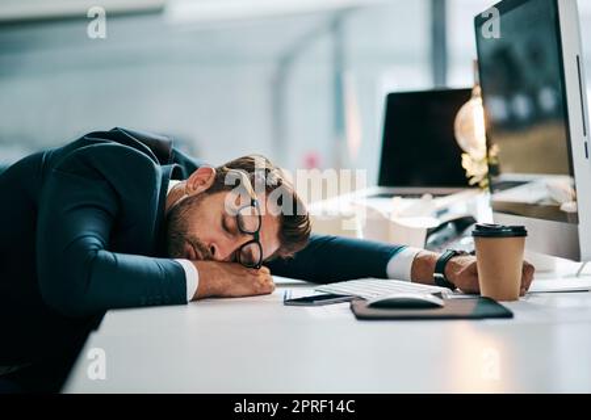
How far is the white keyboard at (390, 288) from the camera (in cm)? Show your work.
Edge pixels: (315, 289), (448, 289)
True size across the view: about 23.7 cm
Size in the image = 448 - 315 = 133 px
Focal length: about 830 px
Distance from the camera = focal length * true size / size in the image = 830 * 23.7 / 133 = 147.9 cm
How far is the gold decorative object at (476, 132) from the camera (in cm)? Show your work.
Edge pixels: (474, 60), (486, 189)
True size across the view: about 38.4 cm
Size in the image = sqrt((486 - 474)^2 + (189 - 60)^2) = 130 px
Distance from the camera = focal length * true size / size in the image = 830 * 38.4 / 130 = 245.2 cm
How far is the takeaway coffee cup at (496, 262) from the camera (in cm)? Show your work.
Edge pixels: (499, 224), (499, 301)
True size across the view: about 12.7 cm
Size in the image = 301 - 224 = 77 px
Distance from the camera = focal length * true size / size in the image = 830 * 12.7 / 77 = 136.9 cm
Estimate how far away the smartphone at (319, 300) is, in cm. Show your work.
Edge pixels: (284, 304), (353, 296)
True size across the view: about 11.7 cm
Size in the image = sqrt((353 - 284)^2 + (304 - 296)^2) = 69 px
Distance from the camera = focal length * true size / size in the image = 830 * 11.7 / 69 = 140.7 cm
